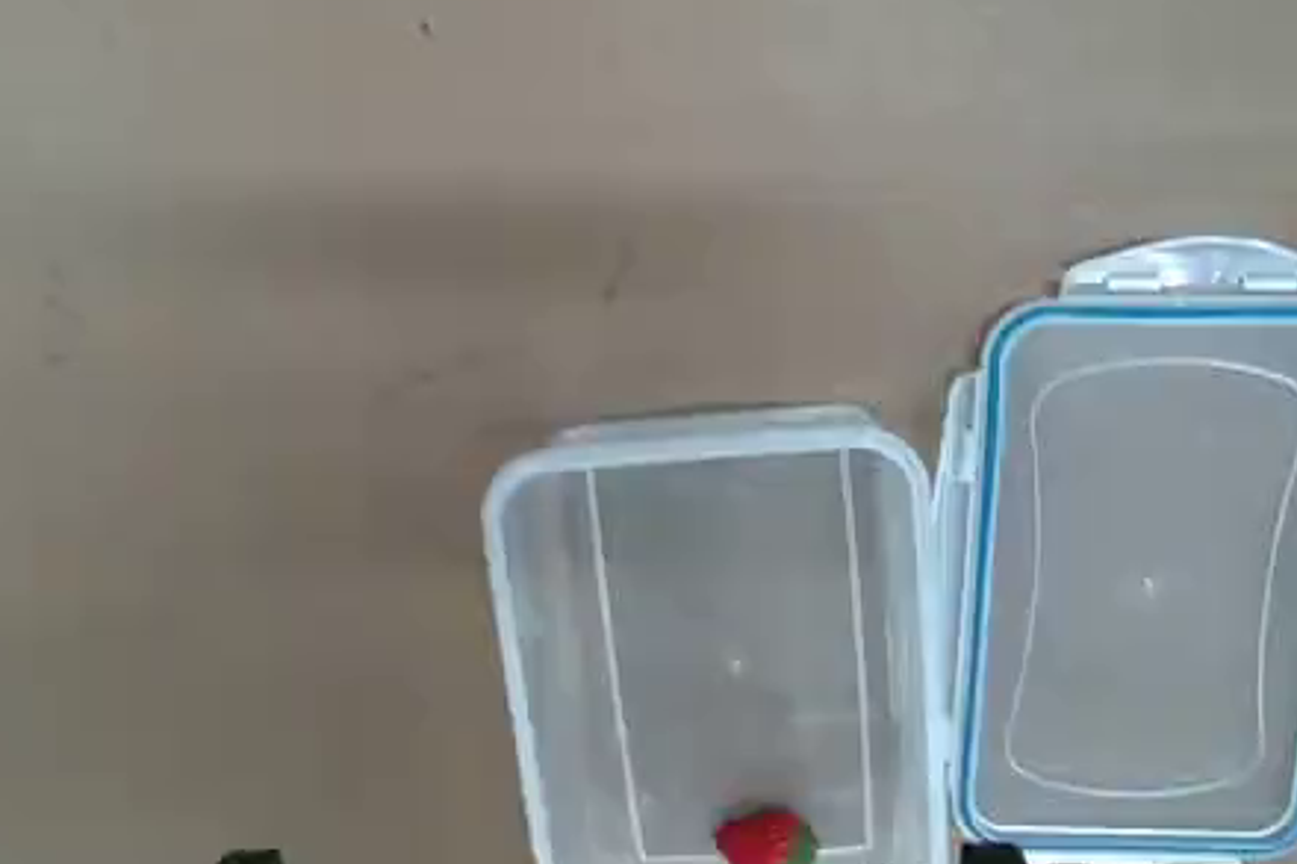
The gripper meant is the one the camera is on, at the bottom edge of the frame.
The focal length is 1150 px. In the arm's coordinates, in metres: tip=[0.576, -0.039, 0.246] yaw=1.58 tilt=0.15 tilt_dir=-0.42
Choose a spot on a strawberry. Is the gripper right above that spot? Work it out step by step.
Strawberry: pixel (767, 844)
Where the gripper would land: (715, 449)
Error right in the picture ≈ 0.018 m
Error up in the picture ≈ -0.151 m
Picture right, in the arm's axes = (cos(yaw), sin(yaw)) = (cos(1.58), sin(1.58)) = (-0.009, 1.000)
Picture up, in the arm's axes = (-sin(yaw), cos(yaw)) = (-1.000, -0.009)
Move = error right · picture right + error up · picture up = 0.018 · (-0.009, 1.000) + (-0.151) · (-1.000, -0.009) = (0.151, 0.019) m
Target = tip + move = (0.576, -0.039) + (0.151, 0.019) = (0.727, -0.020) m
Distance to move = √(0.151² + 0.019²) = 0.152 m
Lined up (within 0.02 m)? 0.152 ≥ 0.02, so no
